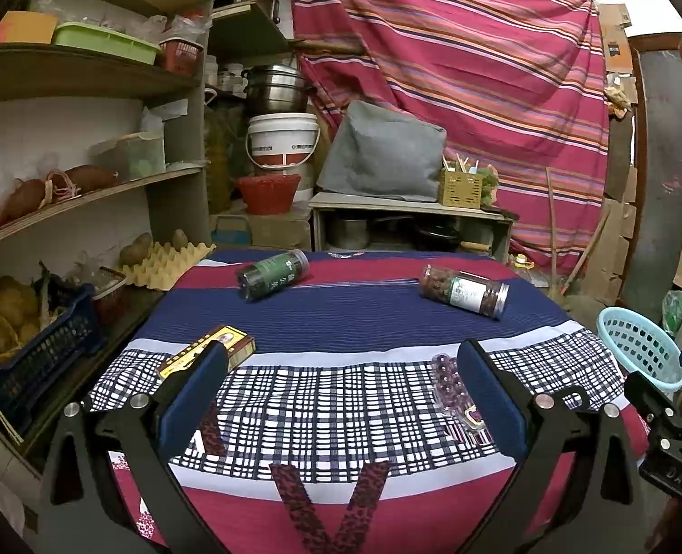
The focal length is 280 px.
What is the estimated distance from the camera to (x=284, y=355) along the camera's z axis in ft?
1.09

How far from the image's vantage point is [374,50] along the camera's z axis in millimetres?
967

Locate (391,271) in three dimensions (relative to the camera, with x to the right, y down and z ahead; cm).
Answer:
(9.9, -1.0, 54.4)

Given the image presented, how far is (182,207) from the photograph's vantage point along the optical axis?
81.2 cm

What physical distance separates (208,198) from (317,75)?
78.7 cm

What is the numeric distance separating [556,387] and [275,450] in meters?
0.32

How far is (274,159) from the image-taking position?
1.01 metres

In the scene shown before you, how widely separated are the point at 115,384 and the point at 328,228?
92.6cm

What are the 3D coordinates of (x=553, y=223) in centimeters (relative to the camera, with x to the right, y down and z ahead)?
(121.1, -29.3, 124.2)

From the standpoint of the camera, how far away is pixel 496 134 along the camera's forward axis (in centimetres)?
109.7

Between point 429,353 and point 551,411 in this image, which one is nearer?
point 551,411

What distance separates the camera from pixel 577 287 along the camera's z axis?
1.38 metres

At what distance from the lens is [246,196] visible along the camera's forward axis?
89.2 centimetres

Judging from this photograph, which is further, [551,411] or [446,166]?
[446,166]

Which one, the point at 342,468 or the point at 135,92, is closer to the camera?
the point at 342,468

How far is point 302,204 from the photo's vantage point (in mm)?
1029

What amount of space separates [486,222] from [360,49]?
0.95 metres

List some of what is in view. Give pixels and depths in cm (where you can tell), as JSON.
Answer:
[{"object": "low cabinet", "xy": [409, 212]}, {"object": "light blue basket", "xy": [642, 349]}, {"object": "white bucket", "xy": [282, 140], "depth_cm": 98.1}, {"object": "cloth-covered table", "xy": [341, 306], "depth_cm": 44.2}, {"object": "egg tray", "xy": [159, 266], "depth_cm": 69.7}, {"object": "dark green jar", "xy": [272, 274], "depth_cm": 45.7}]
